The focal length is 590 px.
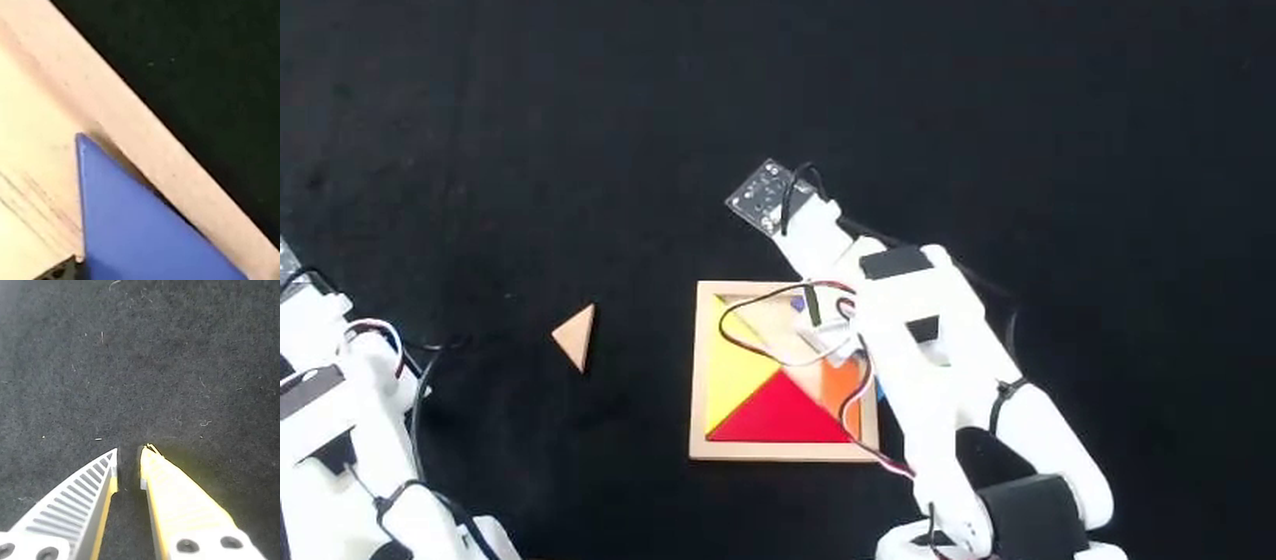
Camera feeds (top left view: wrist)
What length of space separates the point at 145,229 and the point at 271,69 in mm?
45

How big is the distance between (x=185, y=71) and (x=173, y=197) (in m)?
0.027

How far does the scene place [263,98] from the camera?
13.3cm

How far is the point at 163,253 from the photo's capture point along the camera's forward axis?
0.122 meters

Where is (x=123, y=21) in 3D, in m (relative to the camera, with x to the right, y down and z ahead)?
(-0.004, -0.025, 0.126)

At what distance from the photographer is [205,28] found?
129 millimetres

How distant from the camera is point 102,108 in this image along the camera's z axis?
0.125 metres

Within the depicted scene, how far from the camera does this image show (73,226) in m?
0.131

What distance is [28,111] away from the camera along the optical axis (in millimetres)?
125

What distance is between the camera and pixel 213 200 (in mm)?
131

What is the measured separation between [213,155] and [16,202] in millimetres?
45

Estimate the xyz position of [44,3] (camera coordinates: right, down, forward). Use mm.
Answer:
(-19, -27, 120)

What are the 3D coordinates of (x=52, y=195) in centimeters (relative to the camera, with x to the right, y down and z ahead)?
(-1.9, 1.2, 12.9)

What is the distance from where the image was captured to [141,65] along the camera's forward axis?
0.128 metres

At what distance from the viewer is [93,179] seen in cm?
12.1
